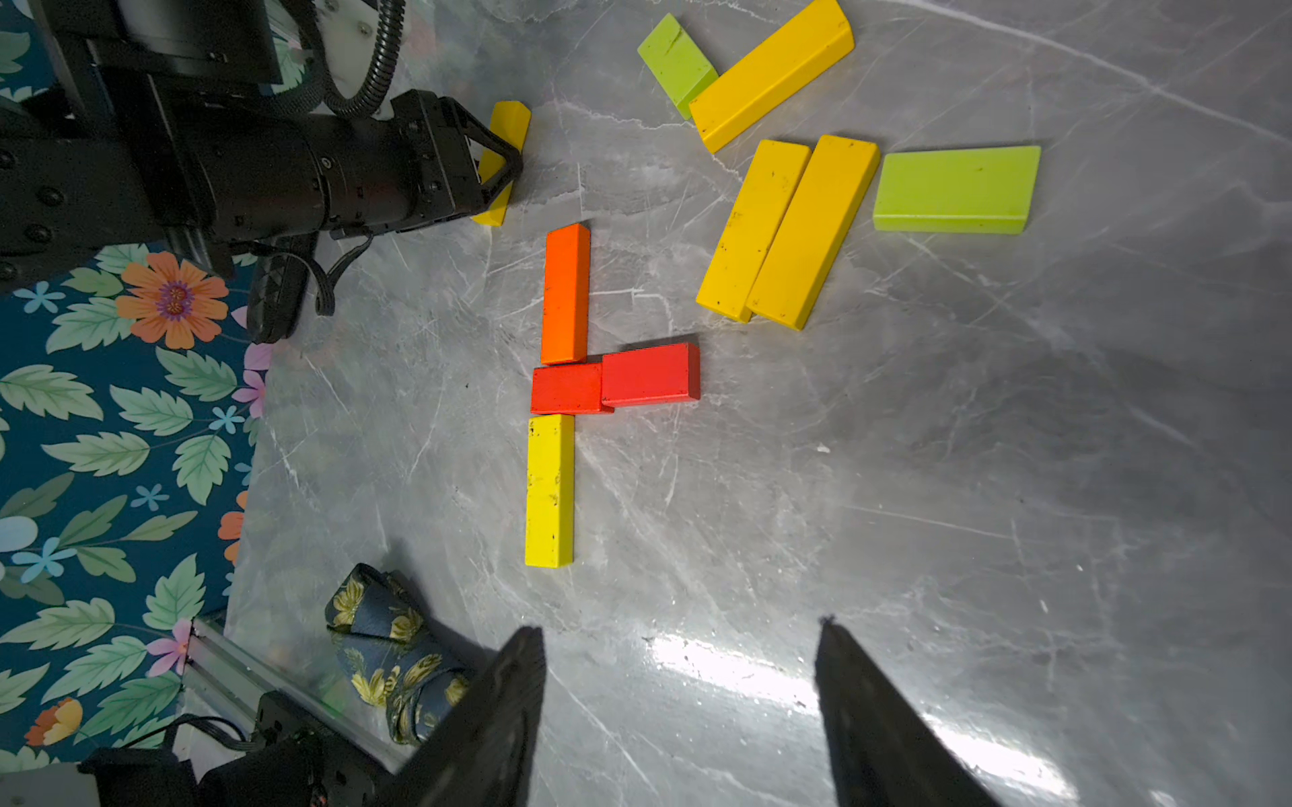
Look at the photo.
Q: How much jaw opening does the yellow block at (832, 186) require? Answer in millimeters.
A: about 31 mm
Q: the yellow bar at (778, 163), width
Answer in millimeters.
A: about 27 mm
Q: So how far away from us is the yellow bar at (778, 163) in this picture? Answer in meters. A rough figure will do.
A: about 0.24 m
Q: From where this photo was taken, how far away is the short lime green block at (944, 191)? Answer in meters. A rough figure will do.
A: about 0.20 m
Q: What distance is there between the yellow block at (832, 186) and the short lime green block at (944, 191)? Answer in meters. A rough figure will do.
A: about 0.05 m
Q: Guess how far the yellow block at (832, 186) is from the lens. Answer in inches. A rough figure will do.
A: about 9 in
